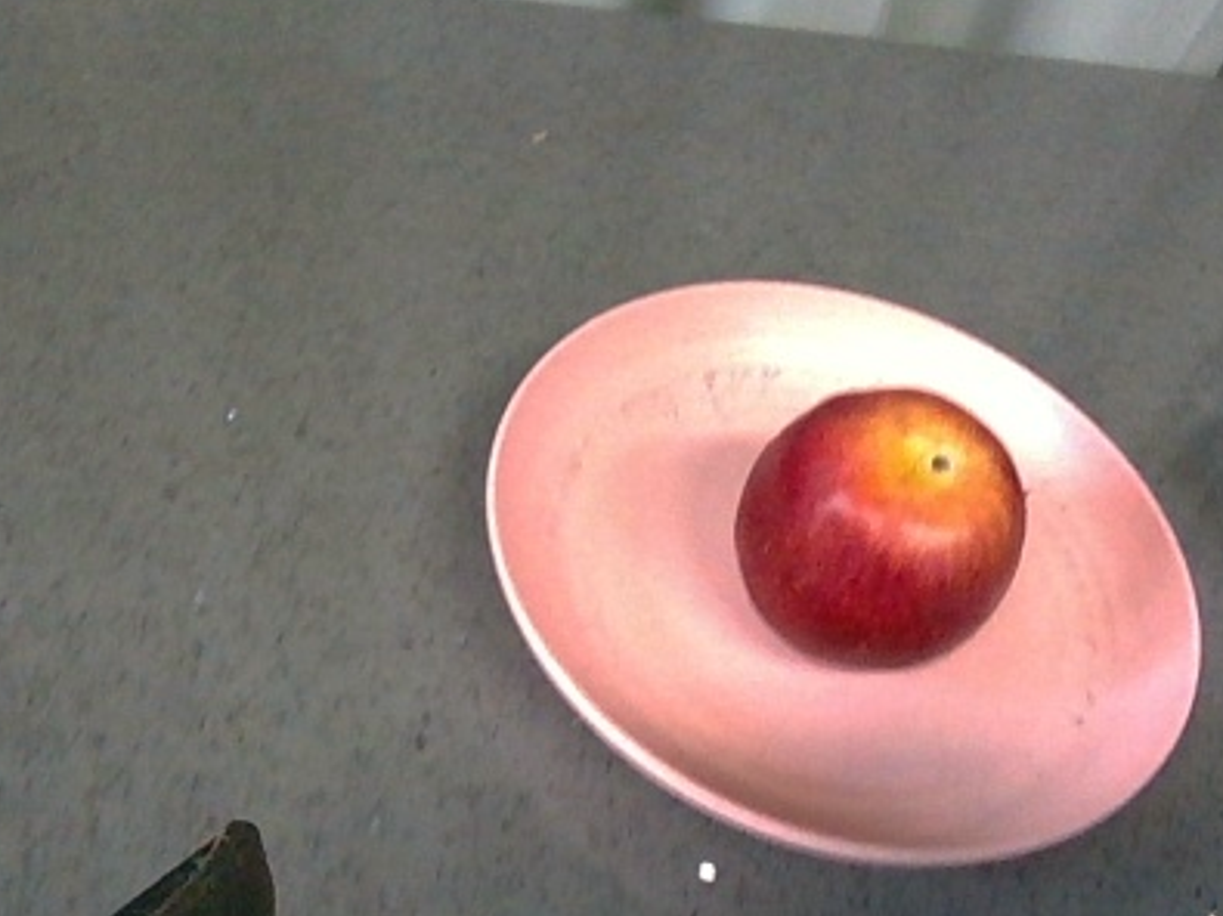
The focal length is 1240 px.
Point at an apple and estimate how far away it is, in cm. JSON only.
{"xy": [880, 521], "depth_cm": 32.3}
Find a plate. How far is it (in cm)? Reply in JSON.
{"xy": [986, 753], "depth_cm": 35.8}
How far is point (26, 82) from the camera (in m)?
0.471
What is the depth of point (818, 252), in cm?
50.3
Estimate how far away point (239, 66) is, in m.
0.506
